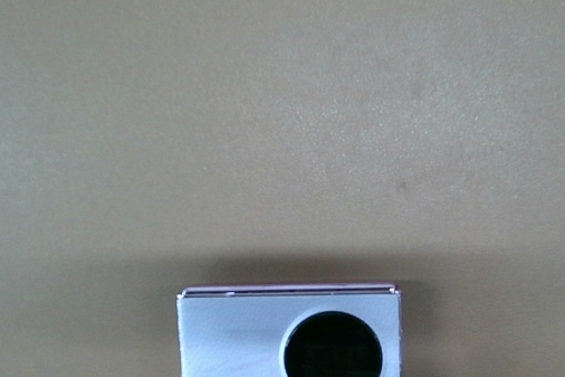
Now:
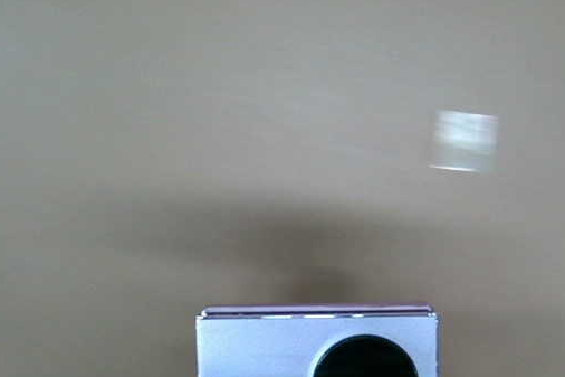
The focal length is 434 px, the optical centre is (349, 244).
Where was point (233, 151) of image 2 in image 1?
out of view
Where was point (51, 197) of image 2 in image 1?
[467, 61]
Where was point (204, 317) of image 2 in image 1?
moved
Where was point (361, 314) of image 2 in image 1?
moved
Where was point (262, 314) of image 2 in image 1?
moved
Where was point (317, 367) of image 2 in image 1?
moved
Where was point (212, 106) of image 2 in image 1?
out of view
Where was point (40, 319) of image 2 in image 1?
[466, 261]
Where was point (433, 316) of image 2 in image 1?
moved
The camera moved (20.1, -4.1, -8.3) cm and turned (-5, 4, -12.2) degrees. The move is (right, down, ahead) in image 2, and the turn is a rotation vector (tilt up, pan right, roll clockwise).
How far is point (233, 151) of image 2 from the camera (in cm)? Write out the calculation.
Same point in image 1: out of view, so can't triangulate
Depth: about 22.4 cm
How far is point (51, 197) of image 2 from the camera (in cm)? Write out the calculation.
Same point in image 1: (467, 61)
Lens distortion: small
Without the rotation = (467, 61) rotated by (5, -4, 12.2) degrees = (480, 46)
Disparity in x = 480 - 51 = 429 px
Pixels from centre = 480 - 349 = 131 px
Depth = (focal length * move right - pixels from centre * move ahead) / disparity = (434 * 20.1 - 131 * (-8.3)) / 429 = (8723.4 - (-1087.3)) / 429 = 9810.7 / 429 = 22.9 cm
